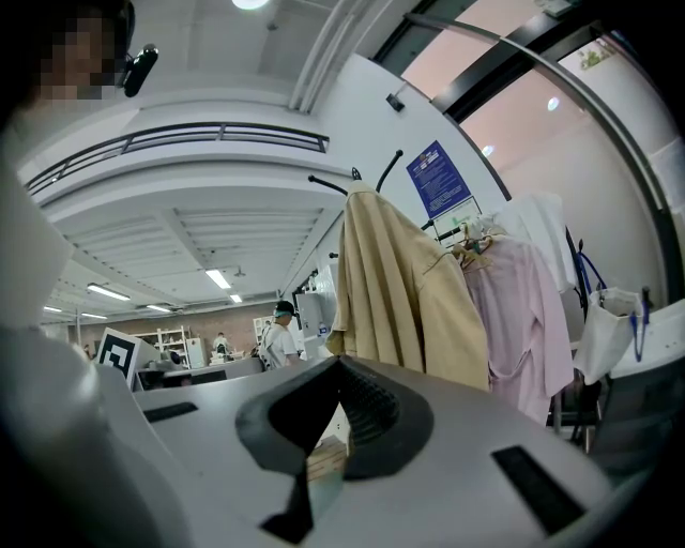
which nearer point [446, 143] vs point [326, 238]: point [446, 143]
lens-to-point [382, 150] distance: 1.17 meters
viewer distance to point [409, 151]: 0.95 meters
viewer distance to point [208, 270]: 2.05 meters
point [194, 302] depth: 3.94 meters
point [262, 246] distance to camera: 2.57 meters
